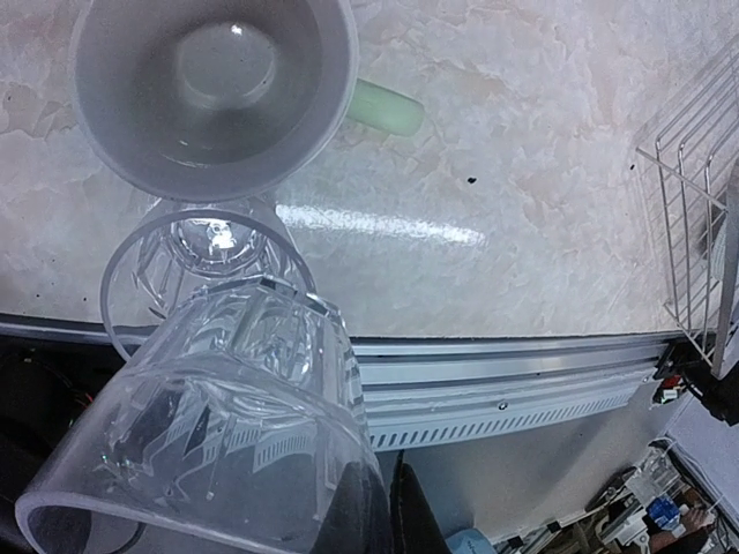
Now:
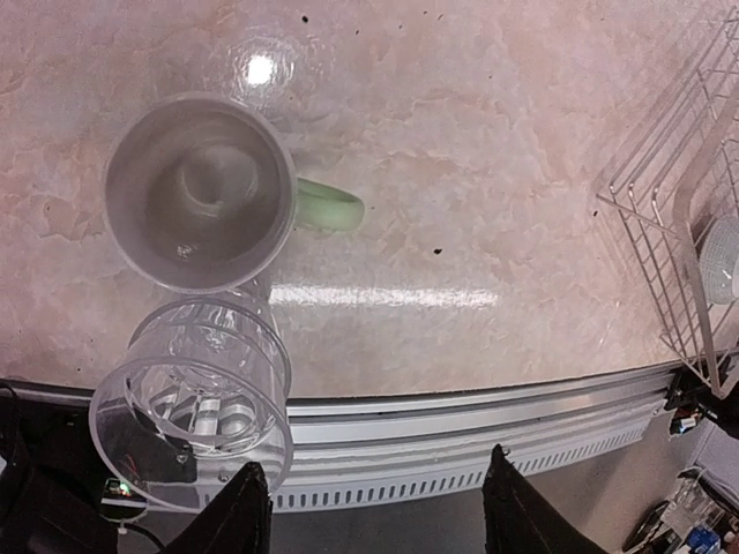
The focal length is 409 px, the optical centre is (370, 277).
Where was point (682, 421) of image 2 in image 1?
[665, 392]
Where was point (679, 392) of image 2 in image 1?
[670, 363]
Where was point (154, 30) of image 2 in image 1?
out of view
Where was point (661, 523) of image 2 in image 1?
[623, 487]
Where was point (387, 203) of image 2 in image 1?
[424, 117]
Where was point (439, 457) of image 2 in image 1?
[435, 407]
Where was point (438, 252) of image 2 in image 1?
[472, 181]
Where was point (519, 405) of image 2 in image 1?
[523, 358]
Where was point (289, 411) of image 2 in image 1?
hidden
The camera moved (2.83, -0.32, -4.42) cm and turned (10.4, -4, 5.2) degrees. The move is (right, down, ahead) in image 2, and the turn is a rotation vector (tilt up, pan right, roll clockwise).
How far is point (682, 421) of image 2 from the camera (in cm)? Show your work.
Match in image 1: (665, 392)
Lens distortion: too large to triangulate
Depth ≈ 51.2 cm
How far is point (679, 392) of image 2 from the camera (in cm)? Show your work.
Match in image 1: (670, 363)
Lens distortion: too large to triangulate
Depth ≈ 45.3 cm
